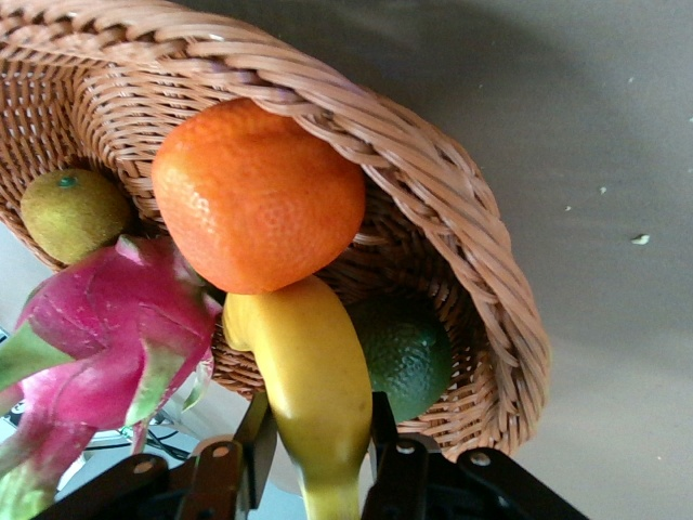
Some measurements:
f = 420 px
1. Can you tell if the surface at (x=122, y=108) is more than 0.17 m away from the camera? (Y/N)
Y
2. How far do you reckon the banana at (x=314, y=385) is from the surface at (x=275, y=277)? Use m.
It comes to 0.038 m.
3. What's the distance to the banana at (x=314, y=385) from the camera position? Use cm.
Around 13.2 cm.
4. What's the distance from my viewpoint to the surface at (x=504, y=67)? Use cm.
Looks like 14.2 cm.
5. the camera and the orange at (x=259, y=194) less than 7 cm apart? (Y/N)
N
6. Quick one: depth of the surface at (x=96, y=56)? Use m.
I'd estimate 0.131 m.
